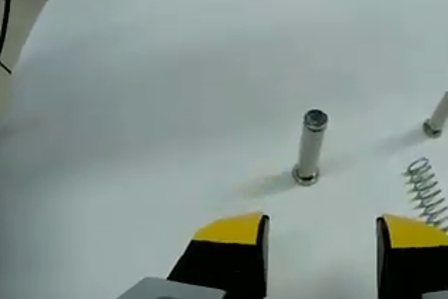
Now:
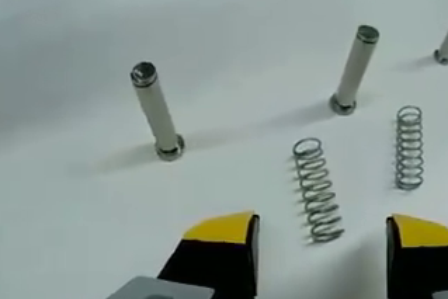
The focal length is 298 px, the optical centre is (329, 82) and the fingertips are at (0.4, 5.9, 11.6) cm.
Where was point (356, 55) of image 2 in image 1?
out of view
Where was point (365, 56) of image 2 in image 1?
out of view
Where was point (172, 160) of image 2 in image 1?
[309, 185]
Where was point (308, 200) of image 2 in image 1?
[426, 205]
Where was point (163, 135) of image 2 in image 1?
[308, 163]
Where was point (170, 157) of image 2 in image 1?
[307, 183]
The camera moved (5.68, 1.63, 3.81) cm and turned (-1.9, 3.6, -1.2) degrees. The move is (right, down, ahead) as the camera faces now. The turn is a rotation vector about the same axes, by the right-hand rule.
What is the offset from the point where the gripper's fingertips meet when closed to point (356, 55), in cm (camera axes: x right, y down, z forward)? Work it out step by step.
Same point in image 1: out of view, so can't triangulate
Estimated depth ≈ 15.4 cm
Right of the camera = (x - centre x) × depth / focal length = (356 - 329) × 15.4 / 298 = 1.4 cm
Down from the camera = (y - centre y) × depth / focal length = (55 - 82) × 15.4 / 298 = -1.4 cm
From the fingertips = (right, down, depth) - fingertips = (1.4, -1.4, 15.4) - (0.4, 5.9, 11.6) = (1.0, -7.3, 3.8) cm
Would closing now pinch that exact spot? no
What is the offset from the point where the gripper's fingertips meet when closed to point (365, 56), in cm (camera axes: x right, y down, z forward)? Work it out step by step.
Same point in image 1: out of view, so can't triangulate
Estimated depth ≈ 15.3 cm
Right of the camera = (x - centre x) × depth / focal length = (365 - 329) × 15.3 / 298 = 1.8 cm
Down from the camera = (y - centre y) × depth / focal length = (56 - 82) × 15.3 / 298 = -1.3 cm
From the fingertips = (right, down, depth) - fingertips = (1.8, -1.3, 15.3) - (0.4, 5.9, 11.6) = (1.4, -7.2, 3.7) cm
Would closing now pinch that exact spot? no
